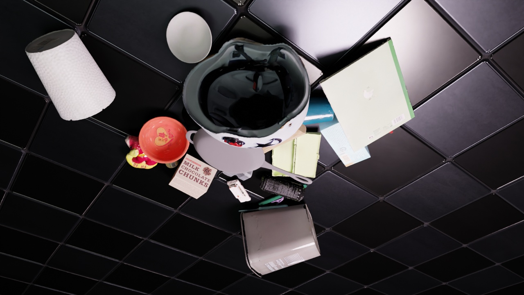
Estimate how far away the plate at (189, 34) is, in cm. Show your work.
Opposite edges: (189, 11), (189, 63)
Actual size across the view ~ 11.1 cm
Apparent size = 63 - 11 = 52 px
Focal length ~ 380 px
Depth = focal length * actual size / apparent size = 380 * 11.1 / 52 = 81.1 cm
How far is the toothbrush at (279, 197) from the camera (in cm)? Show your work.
Opposite edges: (258, 205), (307, 186)
Actual size across the view ~ 17.1 cm
Apparent size = sqrt((307 - 258)**2 + (205 - 186)**2) = 53 px
Depth = focal length * actual size / apparent size = 380 * 17.1 / 53 = 122.6 cm
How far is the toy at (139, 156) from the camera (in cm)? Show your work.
Opposite edges: (127, 136), (152, 168)
Actual size across the view ~ 11.5 cm
Apparent size = sqrt((152 - 127)**2 + (168 - 136)**2) = 41 px
Depth = focal length * actual size / apparent size = 380 * 11.5 / 41 = 106.6 cm
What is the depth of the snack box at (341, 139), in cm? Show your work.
Opposite edges: (334, 115), (367, 159)
Actual size across the view ~ 14.6 cm
Apparent size = sqrt((367 - 334)**2 + (159 - 115)**2) = 55 px
Depth = focal length * actual size / apparent size = 380 * 14.6 / 55 = 100.9 cm
